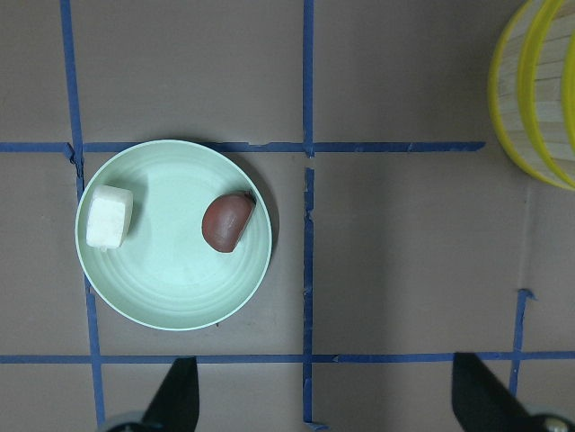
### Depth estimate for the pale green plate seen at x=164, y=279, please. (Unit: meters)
~0.453 meters

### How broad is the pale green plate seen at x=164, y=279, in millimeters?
~196 millimeters

